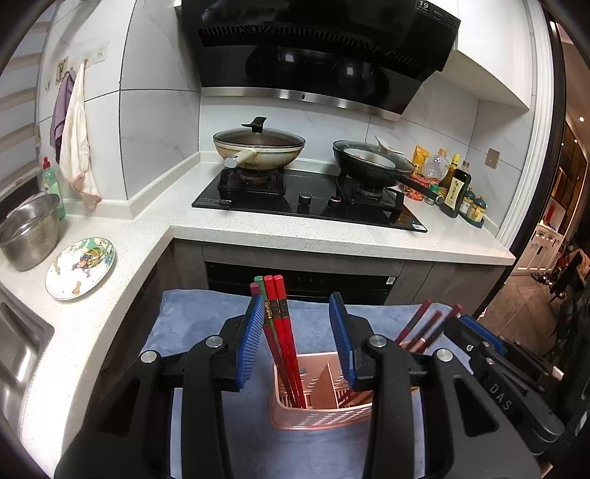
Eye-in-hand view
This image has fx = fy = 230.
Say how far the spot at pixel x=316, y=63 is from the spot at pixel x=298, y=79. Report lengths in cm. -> approx. 10.3cm
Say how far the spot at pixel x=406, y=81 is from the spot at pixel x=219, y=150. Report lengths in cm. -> approx. 76.8cm
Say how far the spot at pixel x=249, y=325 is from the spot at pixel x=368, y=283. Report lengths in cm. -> approx. 63.7cm
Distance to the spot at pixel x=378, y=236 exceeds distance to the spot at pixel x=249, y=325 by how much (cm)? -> approx. 51.4cm
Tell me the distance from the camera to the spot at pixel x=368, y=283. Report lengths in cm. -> approx. 67.4cm
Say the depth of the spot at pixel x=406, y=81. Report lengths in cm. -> approx. 66.1cm
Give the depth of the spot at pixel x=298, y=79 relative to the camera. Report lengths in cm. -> approx. 73.5cm
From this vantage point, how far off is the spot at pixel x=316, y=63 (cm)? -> approx. 66.1cm
